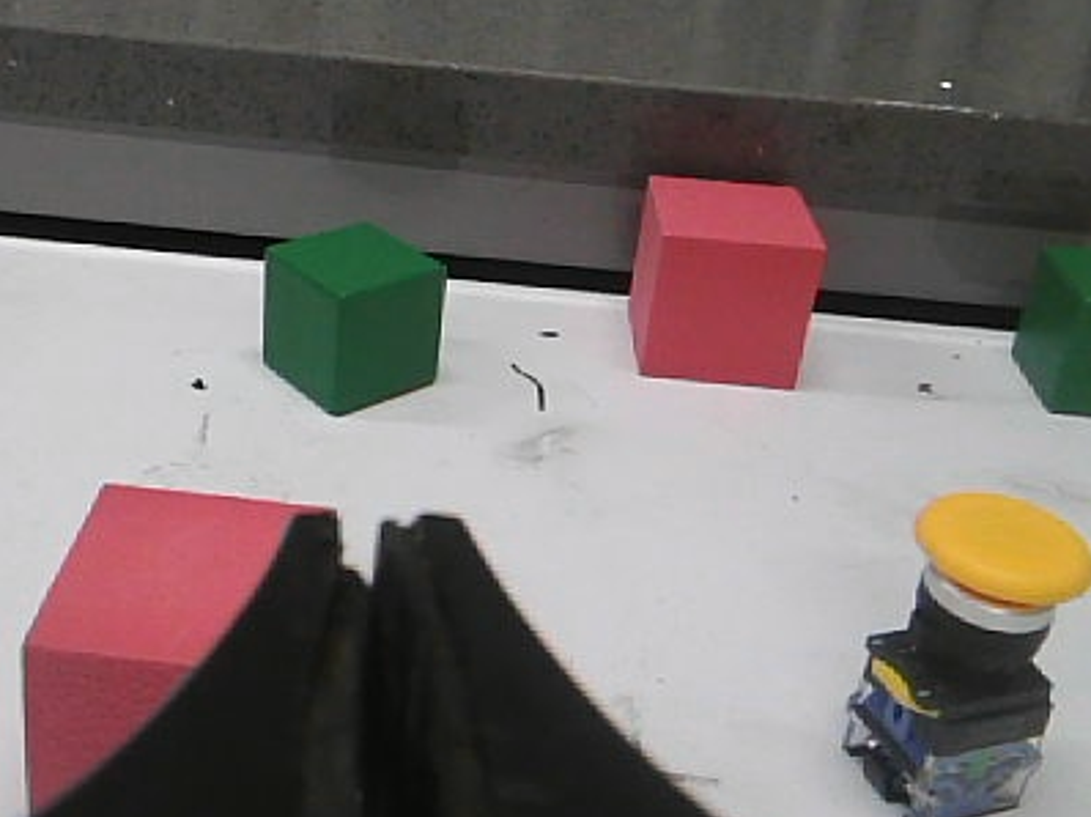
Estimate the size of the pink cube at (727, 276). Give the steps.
Actual size ≈ 7.7 cm
Edge pixels: (717, 379), (736, 185)
Apparent size = √((736 − 717)² + (379 − 185)²) = 195 px
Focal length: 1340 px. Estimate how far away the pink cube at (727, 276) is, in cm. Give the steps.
Distance = focal length × actual size / apparent size = 1340 × 7.7 / 195 = 52.9 cm
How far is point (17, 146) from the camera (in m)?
0.577
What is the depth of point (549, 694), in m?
0.085
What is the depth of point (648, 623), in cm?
38.9
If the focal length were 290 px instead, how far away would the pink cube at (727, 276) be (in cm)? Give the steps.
Distance = focal length × actual size / apparent size = 290 × 7.7 / 195 = 11.5 cm
